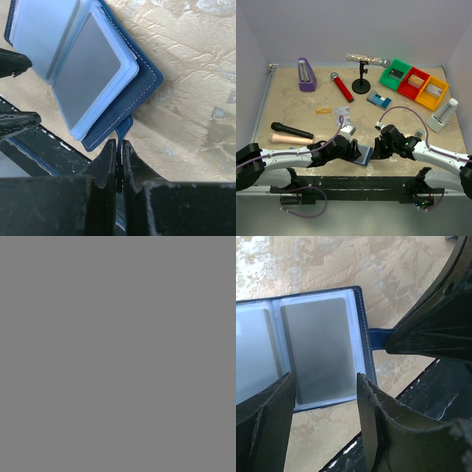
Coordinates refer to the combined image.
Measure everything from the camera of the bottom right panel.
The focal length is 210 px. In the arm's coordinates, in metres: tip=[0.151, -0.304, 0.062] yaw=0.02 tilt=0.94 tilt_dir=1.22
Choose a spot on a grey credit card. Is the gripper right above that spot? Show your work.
Grey credit card: pixel (317, 349)
Spot straight below the gripper: (313, 373)
Gap right in the picture ≈ 0.004 m
Gap up in the picture ≈ 0.019 m
Picture right, in the arm's axes = (cos(yaw), sin(yaw)) = (cos(0.02), sin(0.02)) = (1.000, 0.020)
Picture up, in the arm's axes = (-sin(yaw), cos(yaw)) = (-0.020, 1.000)
Move = gap right * picture right + gap up * picture up = 0.004 * (1.000, 0.020) + 0.019 * (-0.020, 1.000) = (0.004, 0.019) m
New position = tip + move = (0.151, -0.304) + (0.004, 0.019) = (0.155, -0.285) m
Length of the move = sqrt(0.004^2 + 0.019^2) = 0.019 m
Lined up (within 0.02 m)? 0.019 < 0.02, so yes
